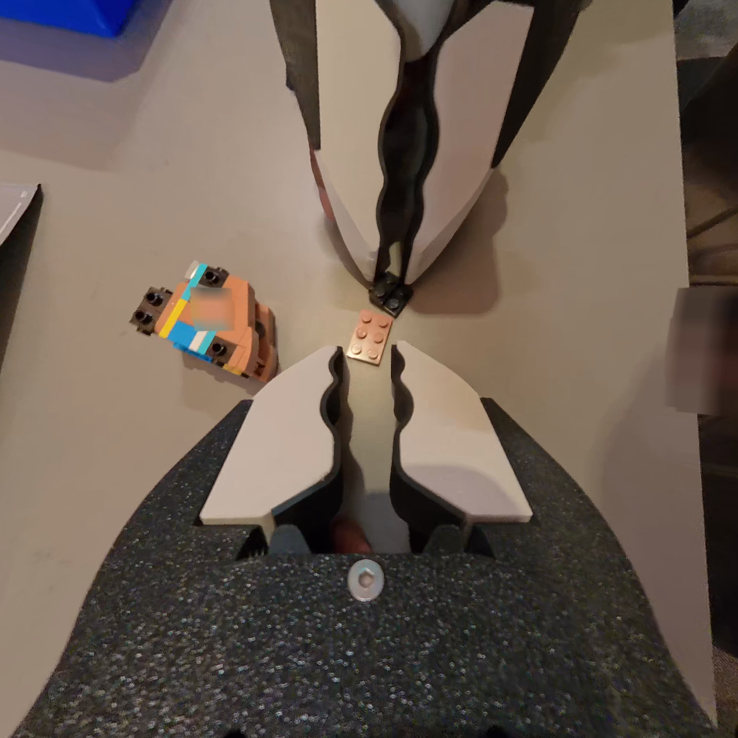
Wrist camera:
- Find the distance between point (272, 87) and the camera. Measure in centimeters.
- 17.9 centimeters
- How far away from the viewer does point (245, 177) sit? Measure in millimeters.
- 168 millimeters
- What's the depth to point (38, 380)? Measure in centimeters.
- 14.6 centimeters
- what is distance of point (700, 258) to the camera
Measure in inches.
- 6.2 inches
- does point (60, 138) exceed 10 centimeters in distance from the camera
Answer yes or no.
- yes
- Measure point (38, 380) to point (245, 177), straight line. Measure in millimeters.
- 143 millimeters
